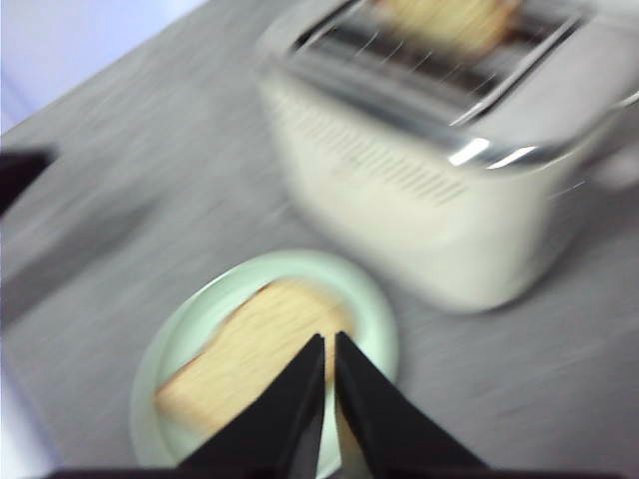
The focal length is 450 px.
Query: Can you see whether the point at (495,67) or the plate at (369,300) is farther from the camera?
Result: plate at (369,300)
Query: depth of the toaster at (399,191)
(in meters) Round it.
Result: 0.30
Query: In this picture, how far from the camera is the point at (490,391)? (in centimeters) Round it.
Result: 34
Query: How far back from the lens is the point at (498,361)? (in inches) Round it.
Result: 14
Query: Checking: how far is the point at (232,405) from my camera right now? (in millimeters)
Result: 352
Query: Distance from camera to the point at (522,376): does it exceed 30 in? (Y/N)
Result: N
